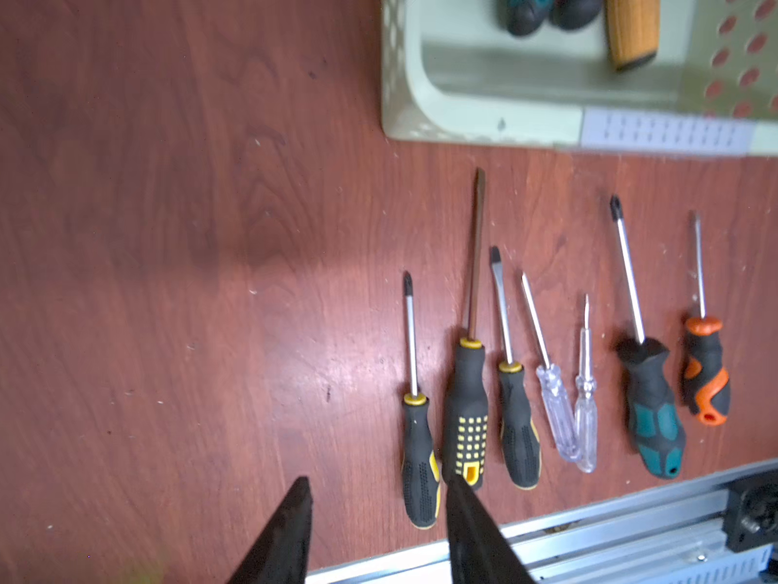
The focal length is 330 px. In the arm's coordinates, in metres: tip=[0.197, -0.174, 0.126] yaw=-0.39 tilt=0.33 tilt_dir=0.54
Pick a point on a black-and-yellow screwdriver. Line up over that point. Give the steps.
Black-and-yellow screwdriver: at (419, 465)
Going straight down, the gripper lands at: (346, 344)
Error right in the image ≈ 0.044 m
Error up in the image ≈ -0.074 m
Image right, in the arm's axes = (cos(yaw), sin(yaw)) = (cos(-0.39), sin(-0.39)) = (0.925, -0.380)
Image up, in the arm's axes = (-sin(yaw), cos(yaw)) = (0.380, 0.925)
Move = error right × image right + error up × image up = 0.044 × (0.925, -0.380) + (-0.074) × (0.380, 0.925) = (0.013, -0.085) m
Target = tip + move = (0.197, -0.174) + (0.013, -0.085) = (0.210, -0.259) m
Length of the move = √(0.013² + (-0.085)²) = 0.086 m
Lined up to begin with (within 0.02 m)? 0.086 ≥ 0.02, so no
